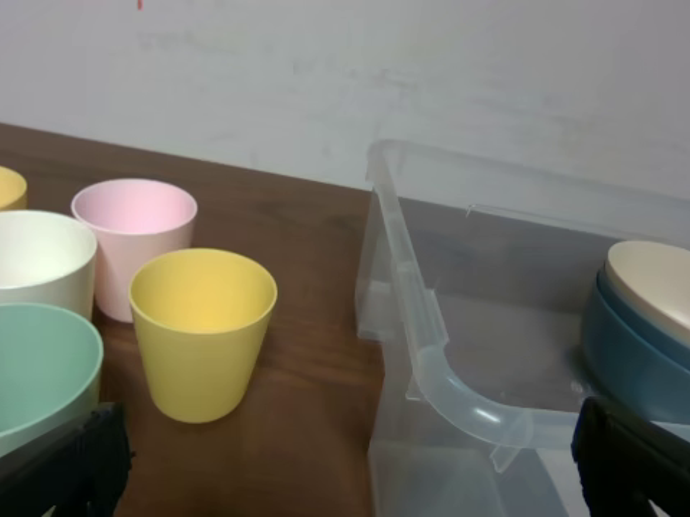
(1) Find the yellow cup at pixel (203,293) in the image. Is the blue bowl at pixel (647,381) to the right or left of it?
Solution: right
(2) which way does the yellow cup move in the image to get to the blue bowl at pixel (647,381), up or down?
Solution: down
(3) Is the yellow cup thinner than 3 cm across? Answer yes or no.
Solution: No.
